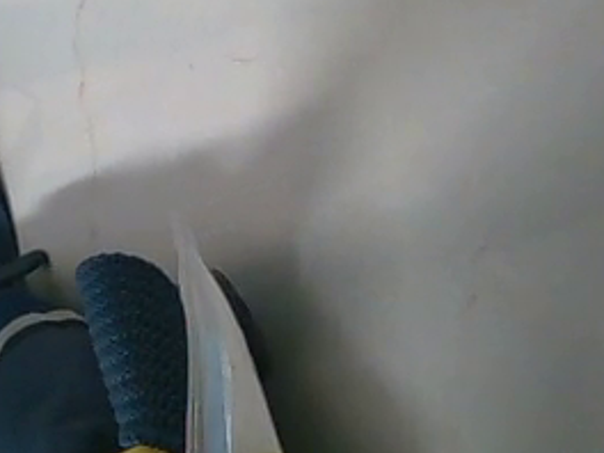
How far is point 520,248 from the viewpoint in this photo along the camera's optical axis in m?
0.184

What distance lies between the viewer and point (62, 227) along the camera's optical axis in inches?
13.92

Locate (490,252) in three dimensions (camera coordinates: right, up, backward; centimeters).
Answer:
(3.8, -0.5, -19.0)

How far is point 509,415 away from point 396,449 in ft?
0.137

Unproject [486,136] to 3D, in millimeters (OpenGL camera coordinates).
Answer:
(36, 18, -182)

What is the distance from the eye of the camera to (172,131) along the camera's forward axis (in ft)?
0.885

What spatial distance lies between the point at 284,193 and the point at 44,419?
92mm

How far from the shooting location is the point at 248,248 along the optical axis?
258mm

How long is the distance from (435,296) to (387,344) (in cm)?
2.4

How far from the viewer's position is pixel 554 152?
6.75 inches

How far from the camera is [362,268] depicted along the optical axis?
222 mm

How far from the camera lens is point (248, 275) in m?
0.261

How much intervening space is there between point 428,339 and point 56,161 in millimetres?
187

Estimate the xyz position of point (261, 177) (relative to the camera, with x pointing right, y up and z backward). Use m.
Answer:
(-0.011, 0.013, -0.242)

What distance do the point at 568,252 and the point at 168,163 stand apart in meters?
0.139

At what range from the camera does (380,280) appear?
218mm

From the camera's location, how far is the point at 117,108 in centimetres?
29.2

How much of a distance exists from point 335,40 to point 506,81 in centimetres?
4.7
